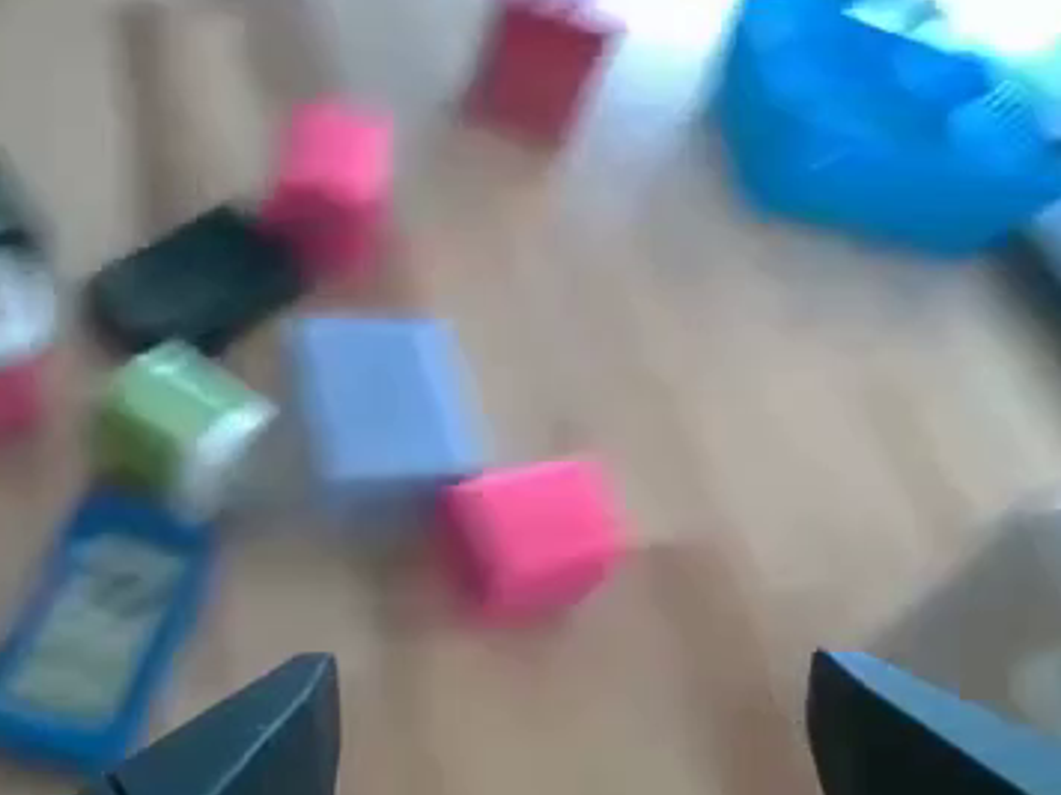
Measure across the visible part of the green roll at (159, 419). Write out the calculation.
Real size ≈ 3.6 cm
Edges: (105, 387), (236, 465)
Apparent size = sqrt((236 - 105)^2 + (465 - 387)^2) = 152 px
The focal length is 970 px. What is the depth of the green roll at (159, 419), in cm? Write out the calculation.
Depth = focal length * real size / apparent size = 970 * 3.6 / 152 = 23.0 cm
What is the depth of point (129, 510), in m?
0.23
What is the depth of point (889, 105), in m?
0.50
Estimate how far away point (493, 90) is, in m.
0.38
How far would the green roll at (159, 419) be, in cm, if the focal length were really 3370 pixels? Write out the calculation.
Depth = focal length * real size / apparent size = 3370 * 3.6 / 152 = 79.8 cm
